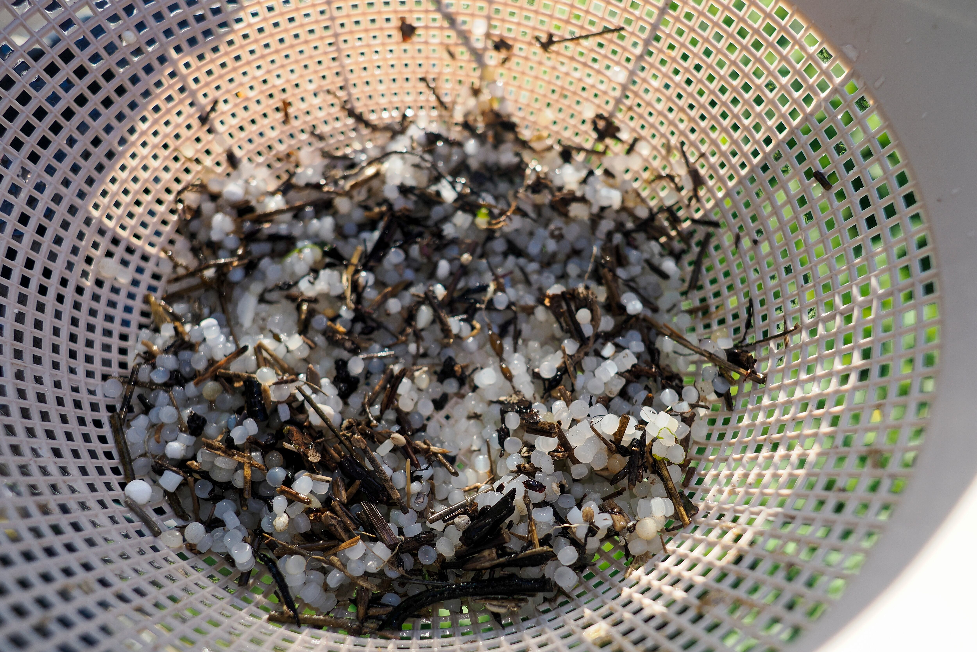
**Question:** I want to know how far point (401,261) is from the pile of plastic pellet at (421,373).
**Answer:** My estimate is 2.7 cm.

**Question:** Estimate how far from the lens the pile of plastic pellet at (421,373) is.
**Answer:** Looks like 14.4 cm.

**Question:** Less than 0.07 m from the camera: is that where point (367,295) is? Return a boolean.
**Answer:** False

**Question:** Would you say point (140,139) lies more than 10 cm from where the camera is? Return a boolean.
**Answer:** True

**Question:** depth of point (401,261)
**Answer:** It's 15.4 cm away.

